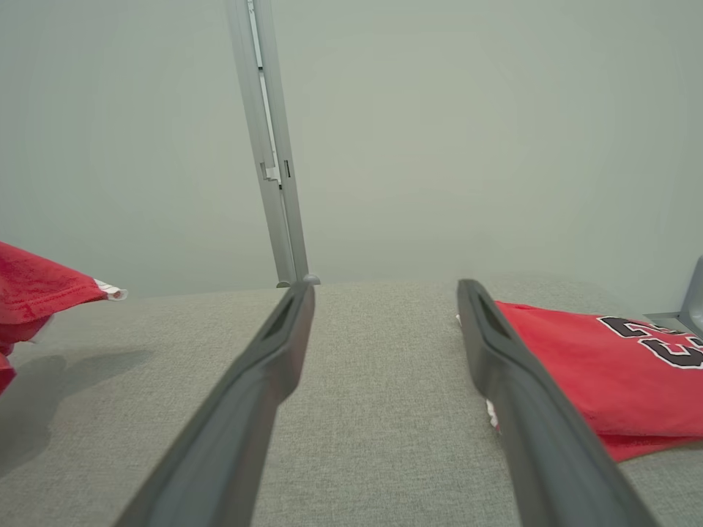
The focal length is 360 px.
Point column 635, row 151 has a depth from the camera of 0.711m.
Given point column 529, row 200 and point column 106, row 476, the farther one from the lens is point column 529, row 200.
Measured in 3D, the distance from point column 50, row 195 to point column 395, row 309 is 0.804m.
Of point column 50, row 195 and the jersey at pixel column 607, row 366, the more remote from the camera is point column 50, row 195.
